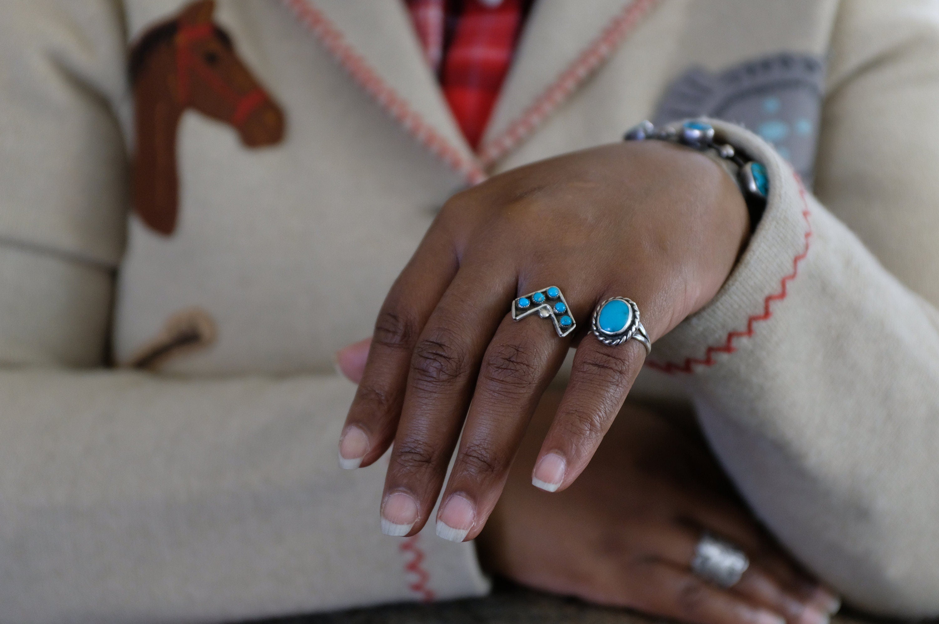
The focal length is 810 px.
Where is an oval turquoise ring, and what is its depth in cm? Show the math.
Position in the image: (619, 323)
Edge pixels: (596, 308), (651, 343)
Apparent span = √((651 − 596)² + (343 − 308)²) = 65 px
Real span ≈ 2.0 cm
Depth = focal length × real span / apparent span = 810 × 2.0 / 65 = 24.9 cm
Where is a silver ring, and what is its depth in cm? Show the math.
Position in the image: (546, 309)
Edge pixels: (515, 299), (577, 324)
Apparent span = √((577 − 515)² + (324 − 299)²) = 67 px
Real span ≈ 2.1 cm
Depth = focal length × real span / apparent span = 810 × 2.1 / 67 = 25.4 cm
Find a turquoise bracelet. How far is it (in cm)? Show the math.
Position in the image: (705, 144)
Edge pixels: (643, 121), (767, 190)
Apparent span = √((767 − 643)² + (190 − 121)²) = 142 px
Real span ≈ 5.8 cm
Depth = focal length × real span / apparent span = 810 × 5.8 / 142 = 33.1 cm
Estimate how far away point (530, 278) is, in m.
0.264
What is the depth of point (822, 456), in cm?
33.9
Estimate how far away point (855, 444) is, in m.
0.342
